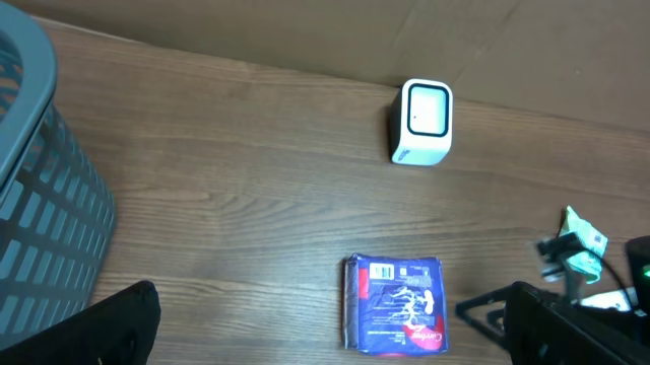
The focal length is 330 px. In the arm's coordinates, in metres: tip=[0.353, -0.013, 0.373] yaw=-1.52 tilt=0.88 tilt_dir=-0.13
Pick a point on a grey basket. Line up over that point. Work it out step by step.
Grey basket: pixel (57, 203)
Where the gripper would land: (261, 317)
Gap right in the image ≈ -0.193 m
Gap up in the image ≈ 0.088 m
Image right, in the arm's axes = (cos(yaw), sin(yaw)) = (cos(-1.52), sin(-1.52)) = (0.051, -0.999)
Image up, in the arm's axes = (-sin(yaw), cos(yaw)) = (0.999, 0.051)
Move = gap right * image right + gap up * image up = -0.193 * (0.051, -0.999) + 0.088 * (0.999, 0.051) = (0.078, 0.197) m
New position = tip + move = (0.353, -0.013) + (0.078, 0.197) = (0.431, 0.184) m
Distance to move = sqrt(0.078^2 + 0.197^2) = 0.212 m
Lined up to begin with (within 0.02 m)? 0.212 >= 0.02, so no
